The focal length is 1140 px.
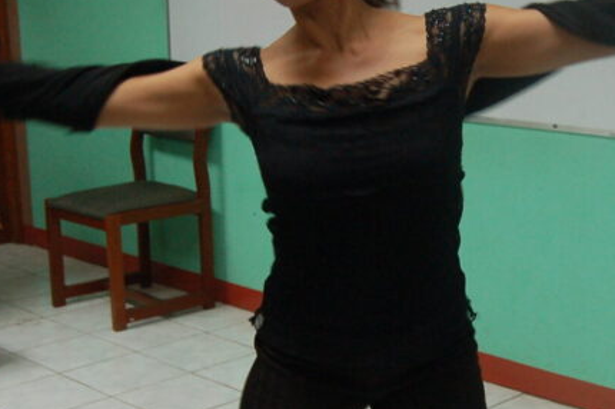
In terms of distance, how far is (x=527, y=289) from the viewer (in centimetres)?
363

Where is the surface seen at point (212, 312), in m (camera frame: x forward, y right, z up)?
(4.72, -0.38, -0.44)

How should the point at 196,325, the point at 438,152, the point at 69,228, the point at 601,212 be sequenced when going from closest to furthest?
1. the point at 438,152
2. the point at 601,212
3. the point at 196,325
4. the point at 69,228

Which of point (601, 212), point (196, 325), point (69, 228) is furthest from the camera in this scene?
point (69, 228)

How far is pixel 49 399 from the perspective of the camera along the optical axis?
380cm

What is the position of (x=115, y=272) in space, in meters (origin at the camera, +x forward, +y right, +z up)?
(4.46, -0.72, -0.26)

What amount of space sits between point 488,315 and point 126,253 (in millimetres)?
2079

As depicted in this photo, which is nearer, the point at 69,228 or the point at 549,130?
the point at 549,130

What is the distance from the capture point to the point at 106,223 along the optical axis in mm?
4417

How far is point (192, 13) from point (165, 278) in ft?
3.85

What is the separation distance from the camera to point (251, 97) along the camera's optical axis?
1648 mm

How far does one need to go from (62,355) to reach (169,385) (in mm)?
545

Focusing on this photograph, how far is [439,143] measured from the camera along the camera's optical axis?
157 cm

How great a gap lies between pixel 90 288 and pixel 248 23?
4.39ft

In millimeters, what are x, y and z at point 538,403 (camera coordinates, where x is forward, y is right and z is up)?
(3590, 740, -641)

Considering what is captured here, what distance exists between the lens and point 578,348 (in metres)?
3.50

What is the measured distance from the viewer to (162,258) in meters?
5.09

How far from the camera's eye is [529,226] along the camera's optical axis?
3.59 meters

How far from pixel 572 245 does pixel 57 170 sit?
9.71ft

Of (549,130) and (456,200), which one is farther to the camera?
(549,130)

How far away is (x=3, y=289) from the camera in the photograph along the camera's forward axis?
200 inches

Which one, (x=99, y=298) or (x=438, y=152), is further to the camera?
(x=99, y=298)

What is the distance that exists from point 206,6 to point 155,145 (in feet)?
2.30
